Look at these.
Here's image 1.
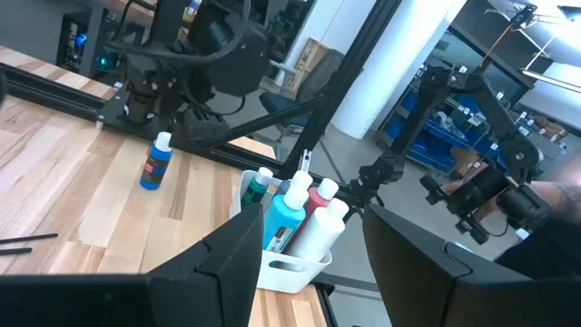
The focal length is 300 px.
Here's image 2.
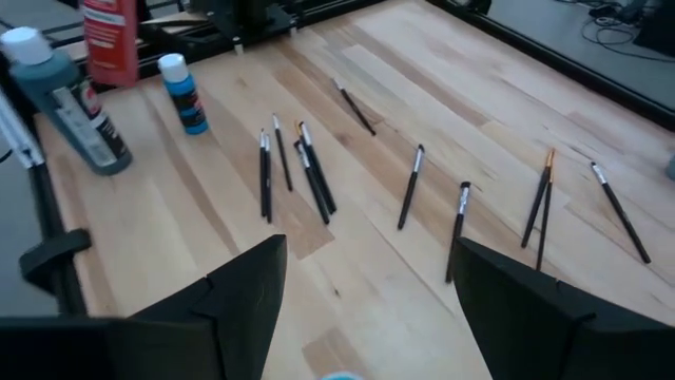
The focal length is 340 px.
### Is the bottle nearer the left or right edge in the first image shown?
left

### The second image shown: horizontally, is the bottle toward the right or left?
left

